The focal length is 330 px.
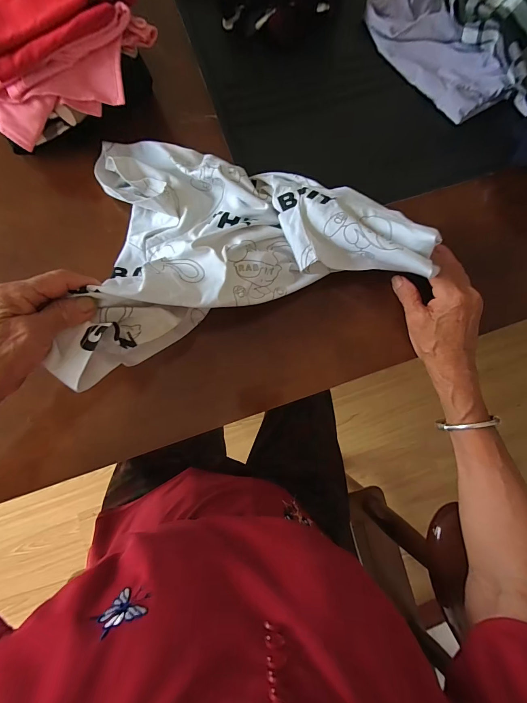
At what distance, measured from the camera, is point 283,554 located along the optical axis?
280 mm

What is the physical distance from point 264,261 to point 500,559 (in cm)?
35.5

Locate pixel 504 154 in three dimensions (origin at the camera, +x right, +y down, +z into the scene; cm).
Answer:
(31.4, -25.6, 42.5)

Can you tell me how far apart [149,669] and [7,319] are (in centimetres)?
24.4

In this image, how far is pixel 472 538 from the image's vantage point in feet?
1.051

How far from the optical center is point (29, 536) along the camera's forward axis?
976 millimetres

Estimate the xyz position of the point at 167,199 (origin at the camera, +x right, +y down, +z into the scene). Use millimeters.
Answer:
(-102, -161, 346)

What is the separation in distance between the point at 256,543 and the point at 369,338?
23.8 centimetres

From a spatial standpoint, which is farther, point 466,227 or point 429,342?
point 466,227

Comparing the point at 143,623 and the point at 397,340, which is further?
the point at 397,340

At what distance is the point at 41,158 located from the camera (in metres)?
0.393

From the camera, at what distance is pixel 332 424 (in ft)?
1.944

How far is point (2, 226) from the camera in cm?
38.1

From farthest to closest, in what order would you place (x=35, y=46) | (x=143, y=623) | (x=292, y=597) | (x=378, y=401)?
(x=378, y=401) → (x=35, y=46) → (x=292, y=597) → (x=143, y=623)

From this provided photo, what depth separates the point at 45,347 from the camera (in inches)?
10.28

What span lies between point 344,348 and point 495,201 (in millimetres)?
286

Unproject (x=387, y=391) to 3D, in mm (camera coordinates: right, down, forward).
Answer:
(387, 126, 1023)

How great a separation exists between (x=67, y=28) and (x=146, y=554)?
0.460 m

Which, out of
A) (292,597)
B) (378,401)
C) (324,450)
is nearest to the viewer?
(292,597)

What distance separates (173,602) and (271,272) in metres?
0.295

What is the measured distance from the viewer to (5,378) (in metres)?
0.248

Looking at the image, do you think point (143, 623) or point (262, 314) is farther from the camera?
point (262, 314)

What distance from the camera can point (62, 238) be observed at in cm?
39.2
